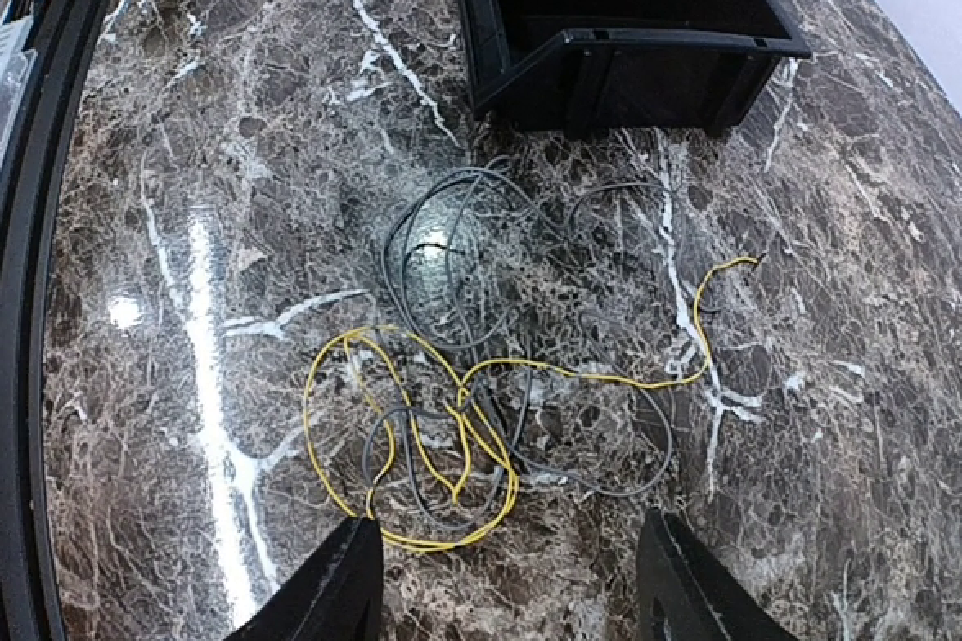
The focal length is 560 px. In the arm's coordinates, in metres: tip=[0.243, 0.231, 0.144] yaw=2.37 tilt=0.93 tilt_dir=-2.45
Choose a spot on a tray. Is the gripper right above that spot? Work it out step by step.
Tray: pixel (630, 79)
Going straight down, the gripper lands at: (466, 534)
Error right in the picture ~ 0.073 m
Error up in the picture ~ 0.209 m
Picture right, in the arm's axes = (cos(yaw), sin(yaw)) = (cos(2.37), sin(2.37)) = (-0.717, 0.697)
Picture up, in the arm's axes = (-sin(yaw), cos(yaw)) = (-0.697, -0.717)
Move = error right * picture right + error up * picture up = 0.073 * (-0.717, 0.697) + 0.209 * (-0.697, -0.717) = (-0.198, -0.099) m
Goal = tip + move = (0.243, 0.231) + (-0.198, -0.099) = (0.045, 0.132) m
Length of the move = sqrt((-0.198)**2 + (-0.099)**2) = 0.221 m
Lined up (within 0.02 m)? 0.221 >= 0.02, so no
